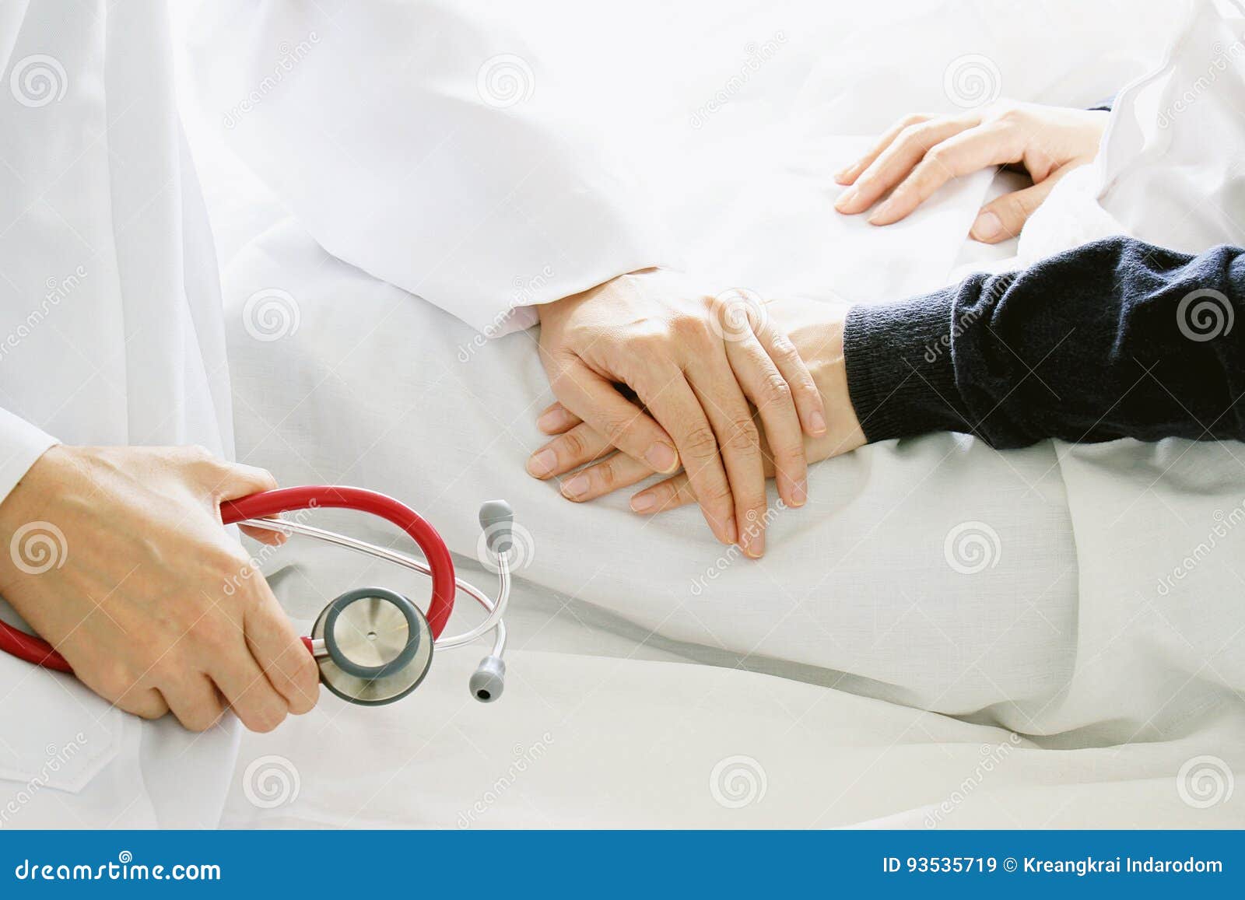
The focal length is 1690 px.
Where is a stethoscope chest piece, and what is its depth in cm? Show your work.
Location: (373, 646)
Opposite edges: (324, 607), (419, 684)
Span in the image = sqrt((419 - 324)**2 + (684 - 607)**2) = 122 px
Real span ~ 4.5 cm
Distance = focal length * real span / span in the image = 1690 * 4.5 / 122 = 62.3 cm
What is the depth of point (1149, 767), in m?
0.711
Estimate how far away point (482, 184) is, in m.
0.800
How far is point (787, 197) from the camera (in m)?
0.864
